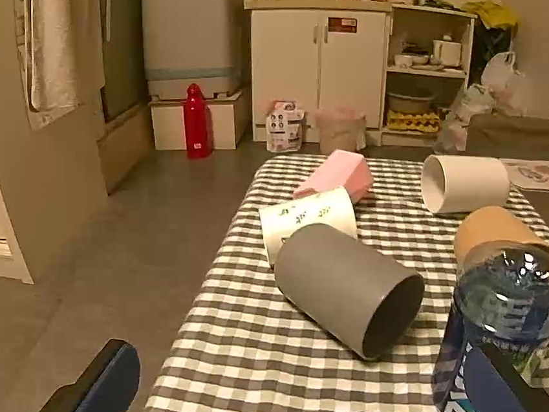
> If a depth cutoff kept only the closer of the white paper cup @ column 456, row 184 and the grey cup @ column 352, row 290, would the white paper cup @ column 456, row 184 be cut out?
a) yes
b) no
a
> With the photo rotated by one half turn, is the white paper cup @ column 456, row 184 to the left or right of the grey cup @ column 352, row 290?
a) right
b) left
b
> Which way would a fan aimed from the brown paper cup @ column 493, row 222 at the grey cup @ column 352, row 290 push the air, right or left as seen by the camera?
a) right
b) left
b
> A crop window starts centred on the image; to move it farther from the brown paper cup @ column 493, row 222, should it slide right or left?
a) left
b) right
a
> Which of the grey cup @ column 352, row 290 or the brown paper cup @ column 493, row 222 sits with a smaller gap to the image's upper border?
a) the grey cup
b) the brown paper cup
b
